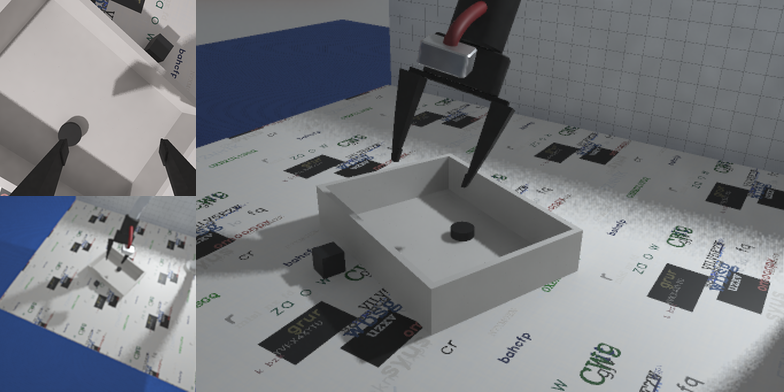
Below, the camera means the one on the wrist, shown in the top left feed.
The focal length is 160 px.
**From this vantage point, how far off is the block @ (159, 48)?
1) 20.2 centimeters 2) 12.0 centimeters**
1) 20.2 centimeters

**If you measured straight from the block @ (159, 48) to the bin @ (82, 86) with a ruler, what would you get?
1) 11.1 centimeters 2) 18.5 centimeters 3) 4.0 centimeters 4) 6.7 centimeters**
1) 11.1 centimeters

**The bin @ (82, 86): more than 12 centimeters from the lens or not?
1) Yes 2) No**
1) Yes

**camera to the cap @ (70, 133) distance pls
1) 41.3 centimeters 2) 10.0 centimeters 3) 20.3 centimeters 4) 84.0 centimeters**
3) 20.3 centimeters

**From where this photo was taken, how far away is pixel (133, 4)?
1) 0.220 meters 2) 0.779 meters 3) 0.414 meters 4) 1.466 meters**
1) 0.220 meters

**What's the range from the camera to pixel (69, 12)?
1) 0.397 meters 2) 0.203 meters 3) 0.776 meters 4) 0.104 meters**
2) 0.203 meters

